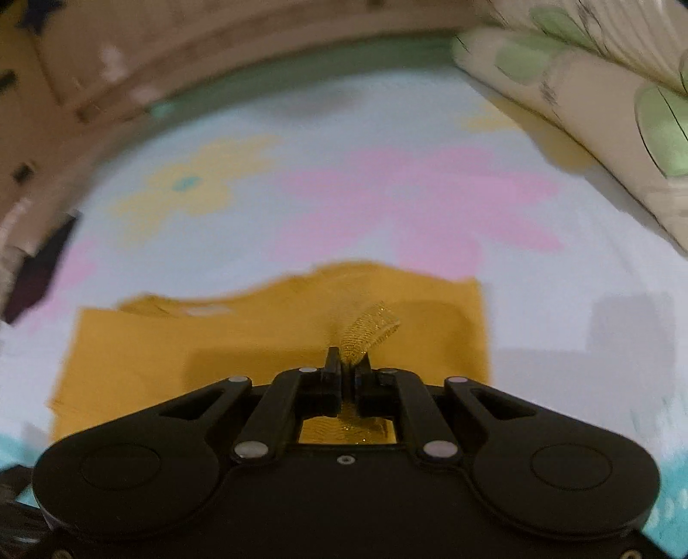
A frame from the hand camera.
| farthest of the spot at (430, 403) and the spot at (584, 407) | The spot at (584, 407). |
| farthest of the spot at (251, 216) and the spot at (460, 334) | The spot at (251, 216). |
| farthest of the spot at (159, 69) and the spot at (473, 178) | The spot at (159, 69). |
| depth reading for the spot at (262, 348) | 21.1 centimetres. |
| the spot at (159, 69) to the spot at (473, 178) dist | 94.3 centimetres. |
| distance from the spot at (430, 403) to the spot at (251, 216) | 29.7 centimetres. |
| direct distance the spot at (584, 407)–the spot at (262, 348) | 21.2 centimetres. |
